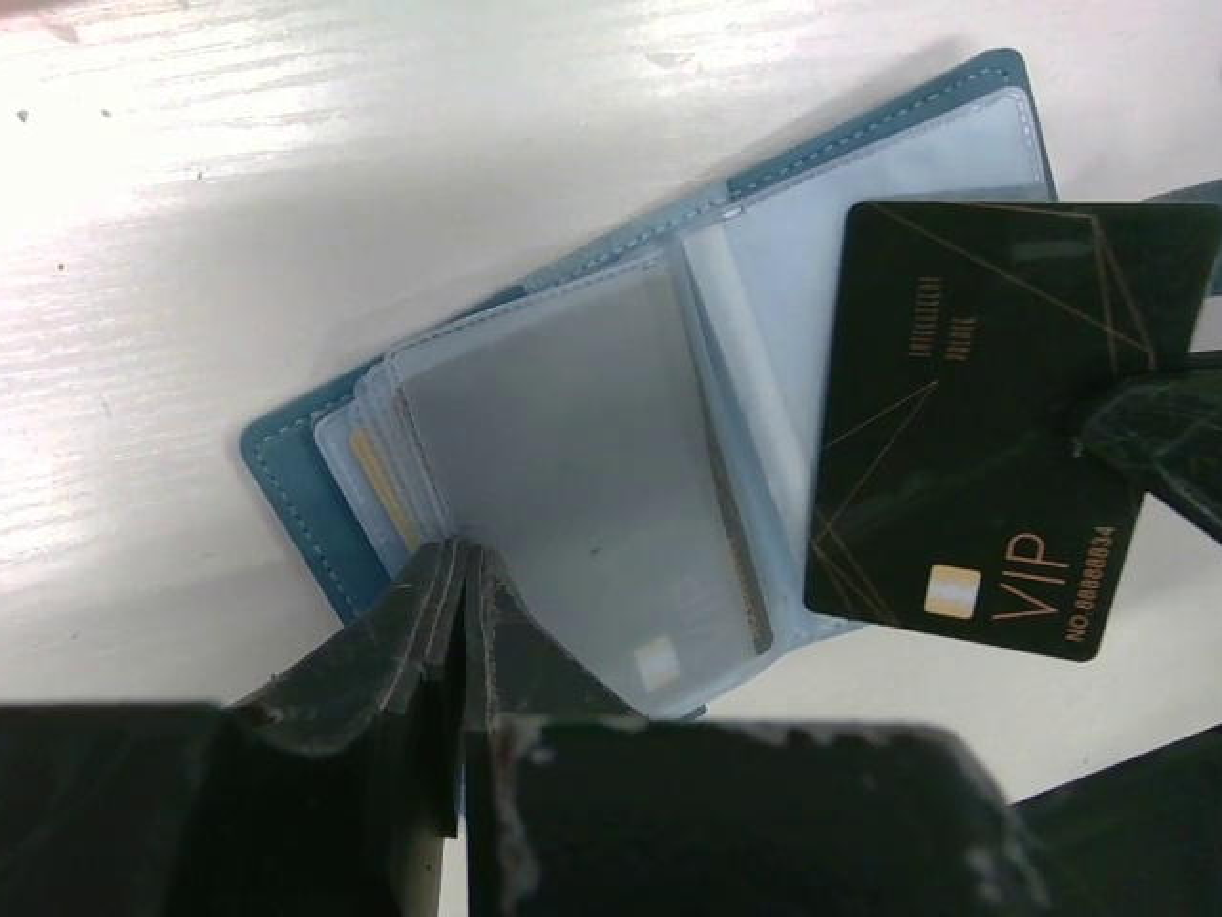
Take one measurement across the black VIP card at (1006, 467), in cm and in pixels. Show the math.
Real size ~ 7.9 cm
Endpoints: (986, 642), (1038, 204)
Apparent size = sqrt((1038 - 986)**2 + (642 - 204)**2) = 441 px
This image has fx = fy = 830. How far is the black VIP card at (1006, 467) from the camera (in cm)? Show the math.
Depth = focal length * real size / apparent size = 830 * 7.9 / 441 = 14.9 cm
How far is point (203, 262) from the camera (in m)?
0.136
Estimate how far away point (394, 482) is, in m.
0.147
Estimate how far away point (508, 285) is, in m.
0.151
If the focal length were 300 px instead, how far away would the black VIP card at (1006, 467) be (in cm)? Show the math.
Depth = focal length * real size / apparent size = 300 * 7.9 / 441 = 5.4 cm
